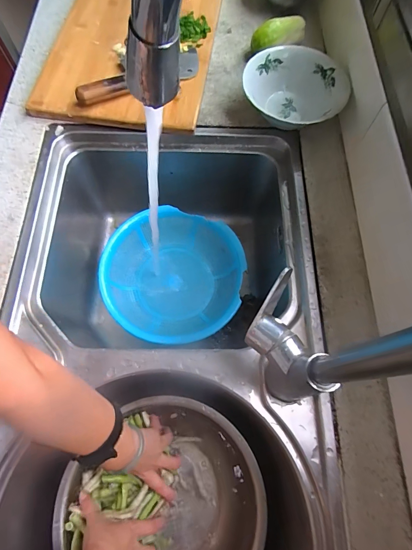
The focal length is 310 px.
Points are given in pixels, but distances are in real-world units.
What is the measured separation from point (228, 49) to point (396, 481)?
2.449 feet

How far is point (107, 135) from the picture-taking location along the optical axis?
21.10 inches

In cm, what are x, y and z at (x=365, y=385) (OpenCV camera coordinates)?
(19.9, 13.7, 38.6)

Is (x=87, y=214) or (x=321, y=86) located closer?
(x=321, y=86)

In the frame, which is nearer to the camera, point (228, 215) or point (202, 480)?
point (202, 480)

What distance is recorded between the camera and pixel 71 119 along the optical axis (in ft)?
1.736

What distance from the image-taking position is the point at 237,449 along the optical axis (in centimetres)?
48.9

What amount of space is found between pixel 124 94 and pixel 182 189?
0.193 meters

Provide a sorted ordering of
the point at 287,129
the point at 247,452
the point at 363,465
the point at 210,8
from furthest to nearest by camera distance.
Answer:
the point at 210,8 > the point at 287,129 > the point at 247,452 > the point at 363,465

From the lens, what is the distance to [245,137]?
1.775ft

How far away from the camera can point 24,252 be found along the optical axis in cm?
44.8

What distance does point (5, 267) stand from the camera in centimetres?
43.3

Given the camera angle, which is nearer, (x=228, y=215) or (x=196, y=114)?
(x=196, y=114)

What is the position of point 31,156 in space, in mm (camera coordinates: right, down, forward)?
(-284, -193, 504)

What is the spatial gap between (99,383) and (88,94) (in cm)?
44.5

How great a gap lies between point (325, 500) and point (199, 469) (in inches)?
8.38

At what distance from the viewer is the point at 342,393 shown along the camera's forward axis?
38.2 centimetres

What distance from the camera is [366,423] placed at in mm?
374

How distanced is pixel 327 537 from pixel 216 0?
920 mm

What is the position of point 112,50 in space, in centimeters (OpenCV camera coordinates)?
(-16.9, -40.9, 56.3)

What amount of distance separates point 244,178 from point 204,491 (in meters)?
0.546

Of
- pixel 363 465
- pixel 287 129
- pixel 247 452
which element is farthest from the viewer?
pixel 287 129

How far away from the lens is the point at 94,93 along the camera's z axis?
50.1 centimetres
